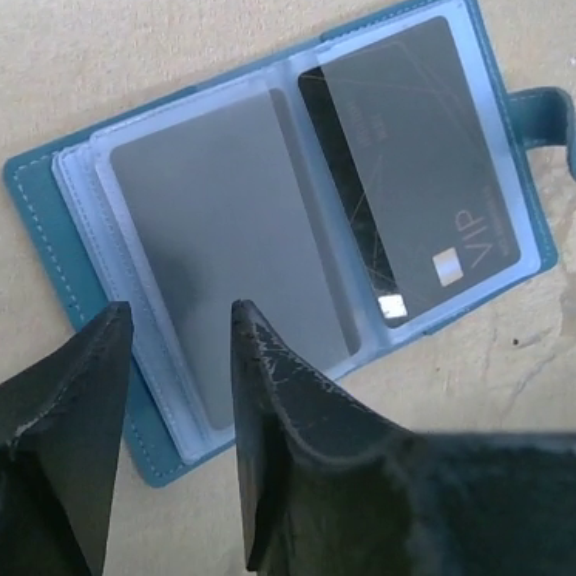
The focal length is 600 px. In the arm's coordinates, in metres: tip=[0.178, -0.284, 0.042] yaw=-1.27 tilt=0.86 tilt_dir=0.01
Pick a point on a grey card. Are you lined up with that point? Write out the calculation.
Grey card: at (207, 184)
Going straight down, the gripper lands at: (161, 302)
Error right in the image ≈ 0.013 m
Error up in the image ≈ 0.033 m
Image right, in the arm's axes = (cos(yaw), sin(yaw)) = (cos(-1.27), sin(-1.27)) = (0.296, -0.955)
Image up, in the arm's axes = (-sin(yaw), cos(yaw)) = (0.955, 0.296)
Move = error right × image right + error up × image up = 0.013 × (0.296, -0.955) + 0.033 × (0.955, 0.296) = (0.035, -0.003) m
New position = tip + move = (0.178, -0.284) + (0.035, -0.003) = (0.213, -0.287) m
Length of the move = √(0.035² + (-0.003)²) = 0.035 m
Lined up (within 0.02 m)? 0.035 ≥ 0.02, so no
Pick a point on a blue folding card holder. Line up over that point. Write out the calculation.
Blue folding card holder: at (340, 181)
Going straight down, the gripper lands at: (161, 302)
Error right in the image ≈ 0.054 m
Error up in the image ≈ 0.033 m
Image right, in the arm's axes = (cos(yaw), sin(yaw)) = (cos(-1.27), sin(-1.27)) = (0.296, -0.955)
Image up, in the arm's axes = (-sin(yaw), cos(yaw)) = (0.955, 0.296)
Move = error right × image right + error up × image up = 0.054 × (0.296, -0.955) + 0.033 × (0.955, 0.296) = (0.047, -0.042) m
New position = tip + move = (0.178, -0.284) + (0.047, -0.042) = (0.225, -0.326) m
Length of the move = √(0.047² + (-0.042)²) = 0.063 m
Already lined up (within 0.02 m)? 0.063 ≥ 0.02, so no
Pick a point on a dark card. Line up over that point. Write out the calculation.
Dark card: at (393, 111)
Going straight down, the gripper lands at: (161, 302)
Error right in the image ≈ 0.072 m
Error up in the image ≈ 0.055 m
Image right, in the arm's axes = (cos(yaw), sin(yaw)) = (cos(-1.27), sin(-1.27)) = (0.296, -0.955)
Image up, in the arm's axes = (-sin(yaw), cos(yaw)) = (0.955, 0.296)
Move = error right × image right + error up × image up = 0.072 × (0.296, -0.955) + 0.055 × (0.955, 0.296) = (0.074, -0.052) m
New position = tip + move = (0.178, -0.284) + (0.074, -0.052) = (0.252, -0.336) m
Length of the move = √(0.074² + (-0.052)²) = 0.090 m
Already lined up (within 0.02 m)? 0.090 ≥ 0.02, so no
